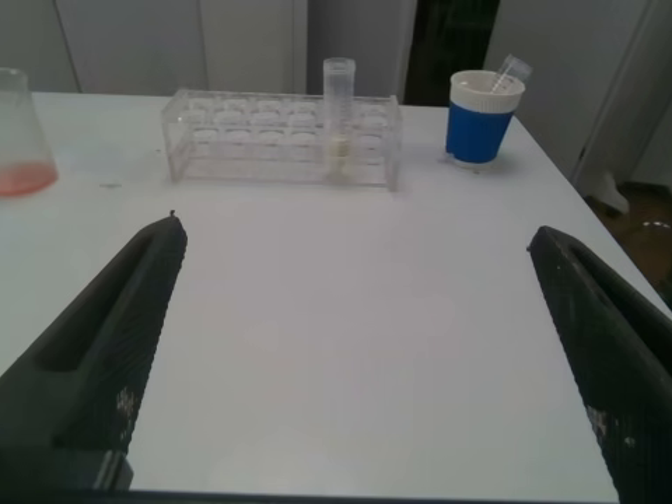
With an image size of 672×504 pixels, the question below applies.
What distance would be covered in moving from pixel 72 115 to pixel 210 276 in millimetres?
400

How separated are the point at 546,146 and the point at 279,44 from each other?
1034mm

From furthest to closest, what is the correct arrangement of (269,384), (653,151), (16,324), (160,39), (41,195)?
(653,151) > (160,39) > (41,195) > (16,324) > (269,384)

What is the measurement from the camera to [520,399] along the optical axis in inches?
11.48

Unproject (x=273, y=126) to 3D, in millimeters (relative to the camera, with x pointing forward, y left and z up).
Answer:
(473, 65, 130)

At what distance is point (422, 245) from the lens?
409 millimetres

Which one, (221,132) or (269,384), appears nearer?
(269,384)

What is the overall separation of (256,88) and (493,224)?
3.085 feet

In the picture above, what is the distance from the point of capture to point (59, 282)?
0.352 m

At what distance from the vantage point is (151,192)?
458 millimetres

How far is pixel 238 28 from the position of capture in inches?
45.75

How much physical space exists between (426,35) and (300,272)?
8.902 ft

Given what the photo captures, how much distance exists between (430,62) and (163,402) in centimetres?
292.7

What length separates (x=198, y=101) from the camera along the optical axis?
487 millimetres

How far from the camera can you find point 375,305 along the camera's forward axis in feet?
1.144

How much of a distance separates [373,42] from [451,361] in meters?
1.076

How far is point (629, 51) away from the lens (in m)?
1.379

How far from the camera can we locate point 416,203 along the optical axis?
46.3cm

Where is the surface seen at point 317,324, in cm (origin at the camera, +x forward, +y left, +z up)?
(33.2, 1.4, -5.3)

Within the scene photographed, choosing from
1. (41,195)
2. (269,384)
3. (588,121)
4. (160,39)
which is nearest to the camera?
(269,384)

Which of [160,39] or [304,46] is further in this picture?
[160,39]

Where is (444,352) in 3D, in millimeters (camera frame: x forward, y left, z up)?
(318, -75, -70)

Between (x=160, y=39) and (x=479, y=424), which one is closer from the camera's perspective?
(x=479, y=424)
